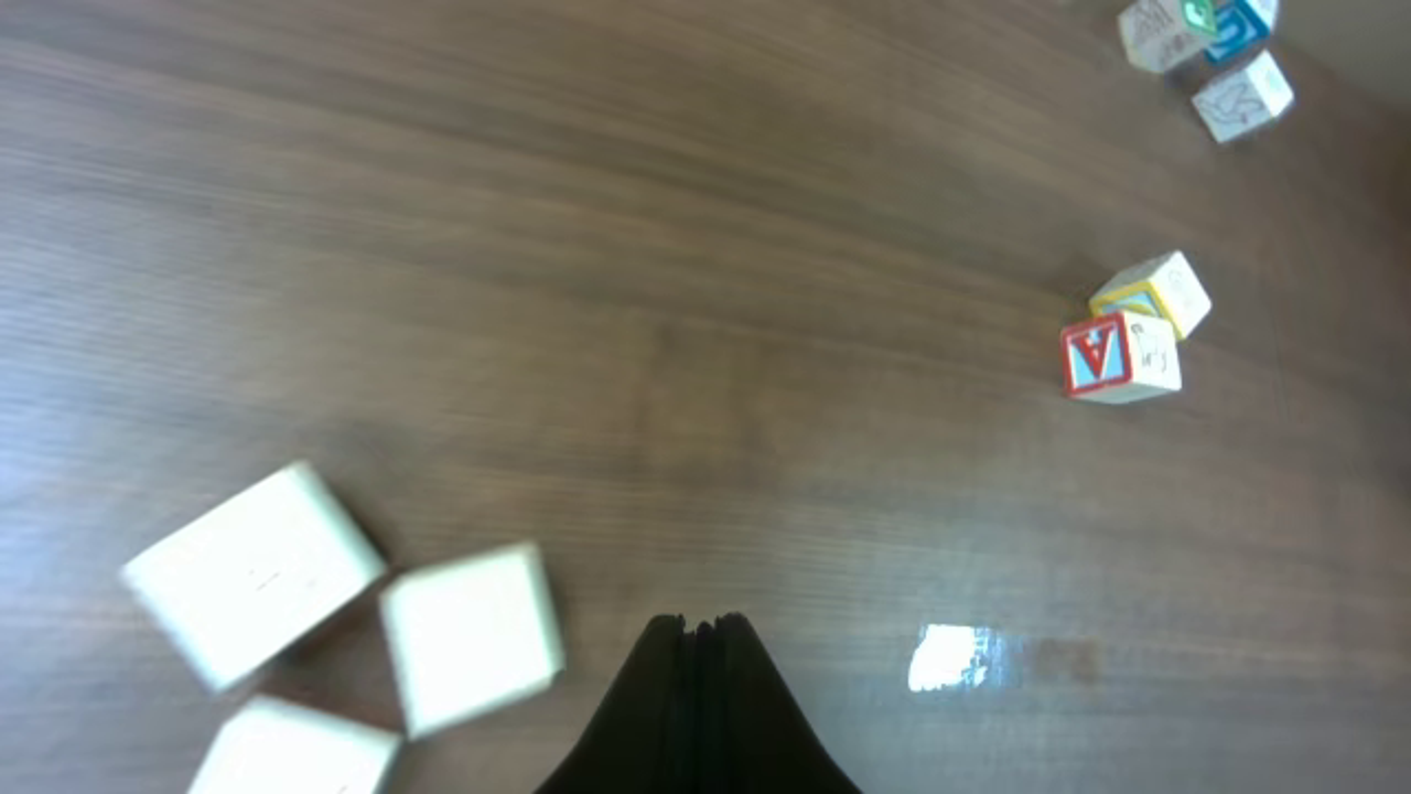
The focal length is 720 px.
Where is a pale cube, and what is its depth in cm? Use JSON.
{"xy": [1246, 98], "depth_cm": 37.3}
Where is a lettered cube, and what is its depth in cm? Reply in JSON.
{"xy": [1118, 345], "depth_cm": 27.5}
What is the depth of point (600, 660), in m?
0.192
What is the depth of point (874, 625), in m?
0.231
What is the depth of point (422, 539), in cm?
17.9
